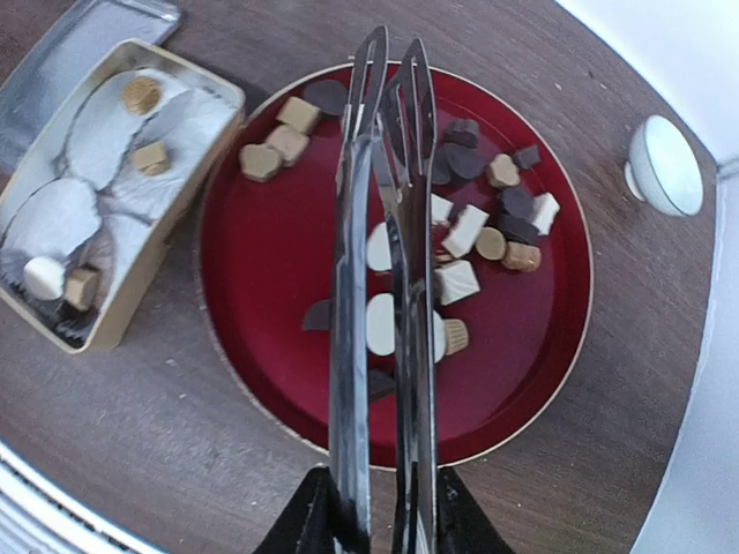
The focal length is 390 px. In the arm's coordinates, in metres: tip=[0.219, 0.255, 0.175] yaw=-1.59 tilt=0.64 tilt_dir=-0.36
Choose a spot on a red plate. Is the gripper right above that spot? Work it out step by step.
Red plate: pixel (268, 233)
Going straight down, the gripper lands at: (381, 483)
Offset right in the image: about -0.036 m
Offset up in the image: about 0.112 m
Image right, in the arm's axes = (cos(yaw), sin(yaw)) = (cos(-1.59), sin(-1.59)) = (-0.019, -1.000)
Image up, in the arm's axes = (-sin(yaw), cos(yaw)) = (1.000, -0.019)
Move = offset right * image right + offset up * image up = -0.036 * (-0.019, -1.000) + 0.112 * (1.000, -0.019) = (0.113, 0.034) m
Target = tip + move = (0.219, 0.255) + (0.113, 0.034) = (0.332, 0.289) m
Length of the move = sqrt(0.113^2 + 0.034^2) = 0.118 m
Lined up (within 0.02 m)? 0.118 >= 0.02, so no
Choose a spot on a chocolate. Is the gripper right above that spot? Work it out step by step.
Chocolate: pixel (463, 132)
Going straight down, the gripper lands at: (381, 483)
Offset right in the image: about 0.102 m
Offset up in the image: about 0.195 m
Image right, in the arm's axes = (cos(yaw), sin(yaw)) = (cos(-1.59), sin(-1.59)) = (-0.019, -1.000)
Image up, in the arm's axes = (-sin(yaw), cos(yaw)) = (1.000, -0.019)
Move = offset right * image right + offset up * image up = 0.102 * (-0.019, -1.000) + 0.195 * (1.000, -0.019) = (0.193, -0.106) m
Target = tip + move = (0.219, 0.255) + (0.193, -0.106) = (0.412, 0.149) m
Length of the move = sqrt(0.193^2 + (-0.106)^2) = 0.220 m
Lined up (within 0.02 m)? 0.220 >= 0.02, so no
